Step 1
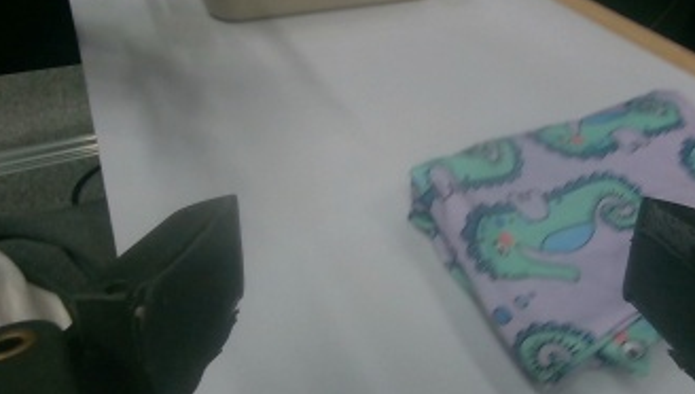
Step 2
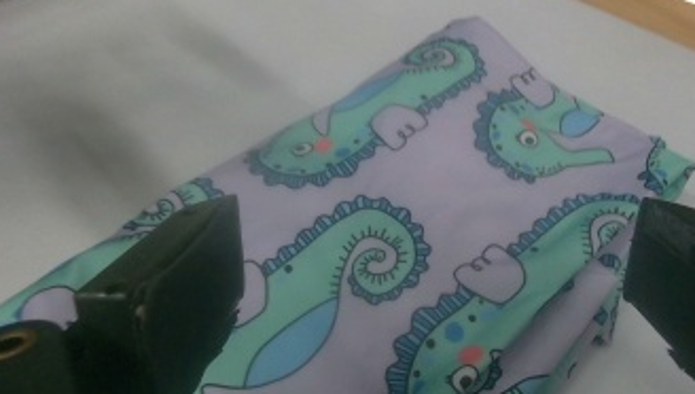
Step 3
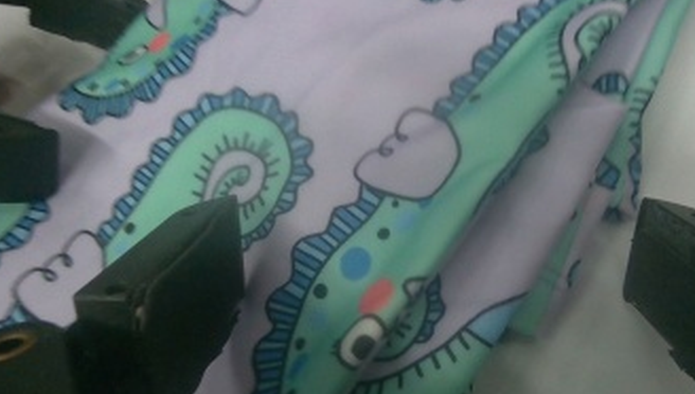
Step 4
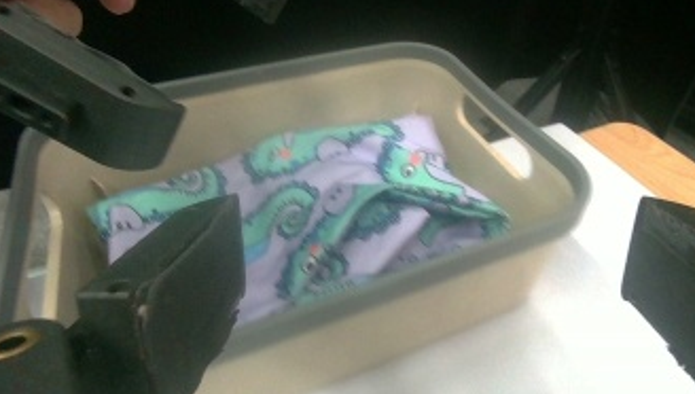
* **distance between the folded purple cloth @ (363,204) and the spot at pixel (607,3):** 1.167 meters
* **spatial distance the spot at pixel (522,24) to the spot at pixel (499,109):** 1.091 meters
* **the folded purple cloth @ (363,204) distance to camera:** 0.251 meters
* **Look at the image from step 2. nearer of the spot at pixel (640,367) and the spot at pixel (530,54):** the spot at pixel (640,367)
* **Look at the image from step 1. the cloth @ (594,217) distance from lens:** 0.245 meters
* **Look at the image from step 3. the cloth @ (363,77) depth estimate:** 0.110 meters
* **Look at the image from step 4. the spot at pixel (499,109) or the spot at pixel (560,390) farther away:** the spot at pixel (499,109)
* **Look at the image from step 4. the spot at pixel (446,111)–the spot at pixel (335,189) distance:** 0.120 meters
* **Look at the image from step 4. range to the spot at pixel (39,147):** 0.257 meters
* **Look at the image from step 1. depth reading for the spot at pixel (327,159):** 0.312 meters
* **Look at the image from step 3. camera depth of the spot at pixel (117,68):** 0.137 meters
